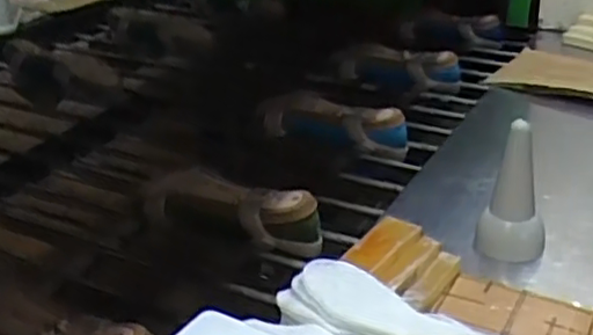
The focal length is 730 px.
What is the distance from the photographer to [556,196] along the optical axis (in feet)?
2.657

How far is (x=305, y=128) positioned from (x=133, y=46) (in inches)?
24.62

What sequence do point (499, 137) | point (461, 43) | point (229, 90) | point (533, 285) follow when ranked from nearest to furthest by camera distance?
point (533, 285) → point (499, 137) → point (229, 90) → point (461, 43)

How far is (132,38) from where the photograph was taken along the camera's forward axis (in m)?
1.497

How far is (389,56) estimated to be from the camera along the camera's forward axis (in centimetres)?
123.7

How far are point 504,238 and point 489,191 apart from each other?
0.410 ft

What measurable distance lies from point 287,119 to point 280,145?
0.146 ft

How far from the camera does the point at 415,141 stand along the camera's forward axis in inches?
42.34

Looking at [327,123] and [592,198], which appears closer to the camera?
[592,198]

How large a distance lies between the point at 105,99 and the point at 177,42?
25.5 centimetres

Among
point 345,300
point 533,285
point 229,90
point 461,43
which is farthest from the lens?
point 461,43

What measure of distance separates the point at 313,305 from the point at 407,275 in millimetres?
103

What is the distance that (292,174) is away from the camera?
1087mm

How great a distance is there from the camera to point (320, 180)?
1.060m

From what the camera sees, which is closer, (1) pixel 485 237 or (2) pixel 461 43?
(1) pixel 485 237

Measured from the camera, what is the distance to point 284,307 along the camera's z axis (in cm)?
60.3

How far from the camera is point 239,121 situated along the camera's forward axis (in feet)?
3.612

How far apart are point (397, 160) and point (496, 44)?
0.605m

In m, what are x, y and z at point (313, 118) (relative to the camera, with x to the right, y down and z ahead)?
(0.024, -0.068, 1.017)

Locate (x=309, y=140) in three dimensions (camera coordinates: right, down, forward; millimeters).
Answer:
(20, -38, 1029)

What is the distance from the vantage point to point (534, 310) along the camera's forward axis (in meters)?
0.624

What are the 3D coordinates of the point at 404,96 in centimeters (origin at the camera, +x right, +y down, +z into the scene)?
(18.9, -12.3, 125.6)

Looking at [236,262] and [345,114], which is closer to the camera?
[236,262]
